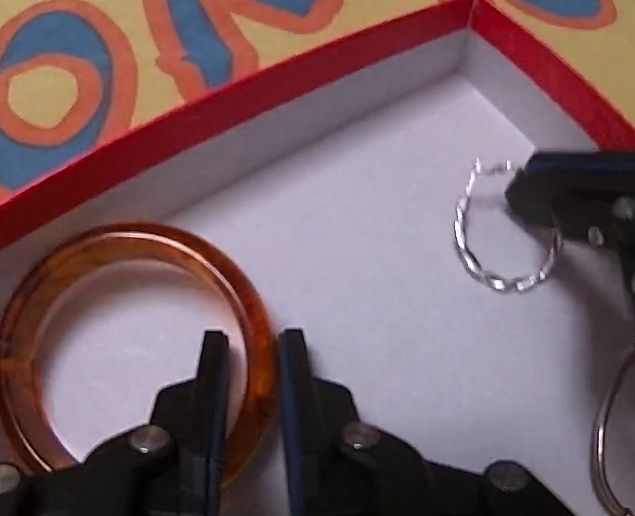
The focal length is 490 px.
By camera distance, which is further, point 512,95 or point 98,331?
point 512,95

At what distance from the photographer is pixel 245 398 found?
0.107 metres

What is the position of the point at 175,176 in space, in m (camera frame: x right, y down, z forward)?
(-0.037, -0.022, 0.123)

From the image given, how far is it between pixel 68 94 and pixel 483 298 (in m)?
0.160

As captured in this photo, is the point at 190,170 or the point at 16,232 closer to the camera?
the point at 16,232

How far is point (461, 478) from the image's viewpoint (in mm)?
76

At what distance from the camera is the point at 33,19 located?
0.175m

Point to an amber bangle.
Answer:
(130,255)

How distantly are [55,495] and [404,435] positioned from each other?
0.279ft

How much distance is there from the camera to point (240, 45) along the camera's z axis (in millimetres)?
171

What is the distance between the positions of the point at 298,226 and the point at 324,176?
0.063ft

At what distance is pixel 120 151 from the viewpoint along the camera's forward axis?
10.7cm

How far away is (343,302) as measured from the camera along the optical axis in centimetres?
13.3

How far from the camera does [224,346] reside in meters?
0.108

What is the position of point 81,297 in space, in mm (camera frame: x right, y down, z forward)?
(-65, 12, 123)

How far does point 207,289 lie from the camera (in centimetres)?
12.8

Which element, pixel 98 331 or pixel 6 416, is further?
pixel 98 331

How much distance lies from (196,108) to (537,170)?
0.330ft

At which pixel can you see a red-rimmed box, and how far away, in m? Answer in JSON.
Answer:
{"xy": [177, 117], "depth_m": 0.110}
